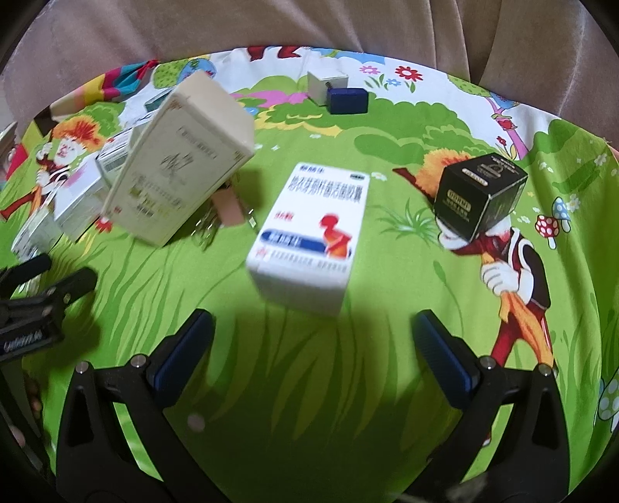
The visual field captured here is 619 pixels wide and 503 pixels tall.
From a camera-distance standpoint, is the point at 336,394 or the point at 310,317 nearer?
the point at 336,394

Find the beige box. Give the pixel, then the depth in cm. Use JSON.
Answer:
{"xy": [181, 163], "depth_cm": 9.6}

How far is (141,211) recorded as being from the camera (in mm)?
111

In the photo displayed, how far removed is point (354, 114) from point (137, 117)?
15.72 inches

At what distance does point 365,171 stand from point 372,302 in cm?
10.9

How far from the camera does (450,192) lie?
0.132 metres

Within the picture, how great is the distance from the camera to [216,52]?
324mm

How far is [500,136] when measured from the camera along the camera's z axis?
22.1 centimetres

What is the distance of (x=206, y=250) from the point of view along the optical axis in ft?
0.455

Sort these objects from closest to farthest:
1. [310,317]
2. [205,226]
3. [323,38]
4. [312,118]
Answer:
1. [310,317]
2. [205,226]
3. [312,118]
4. [323,38]

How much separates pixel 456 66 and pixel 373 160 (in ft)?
0.941

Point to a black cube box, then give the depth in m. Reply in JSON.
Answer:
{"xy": [479, 197], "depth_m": 0.111}

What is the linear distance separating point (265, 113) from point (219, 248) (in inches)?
7.81

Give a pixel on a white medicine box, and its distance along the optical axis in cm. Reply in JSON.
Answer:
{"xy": [313, 240], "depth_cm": 9.4}

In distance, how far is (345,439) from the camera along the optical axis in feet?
0.256

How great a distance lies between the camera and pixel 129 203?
104 millimetres

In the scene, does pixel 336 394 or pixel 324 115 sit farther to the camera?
pixel 324 115

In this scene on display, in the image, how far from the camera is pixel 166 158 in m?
0.091

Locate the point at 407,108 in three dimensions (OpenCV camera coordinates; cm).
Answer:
(12.1, -17.1, 25.3)

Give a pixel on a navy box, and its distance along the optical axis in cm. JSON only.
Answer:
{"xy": [346, 100], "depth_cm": 24.1}

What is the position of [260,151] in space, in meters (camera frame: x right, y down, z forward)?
(-0.047, -0.082, 0.202)
